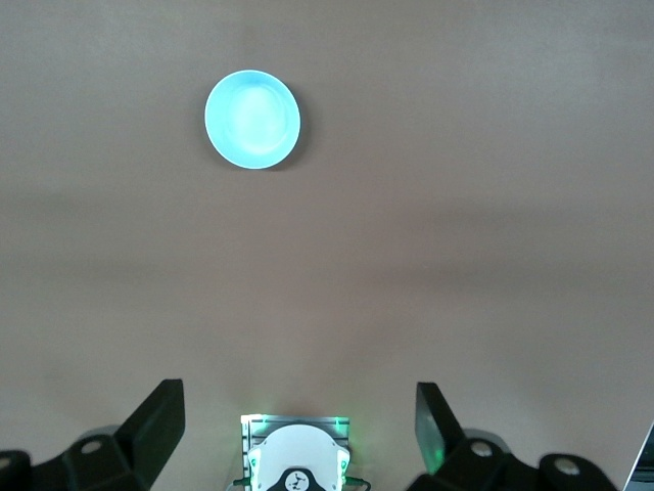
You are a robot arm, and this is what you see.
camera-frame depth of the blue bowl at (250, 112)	20.9in
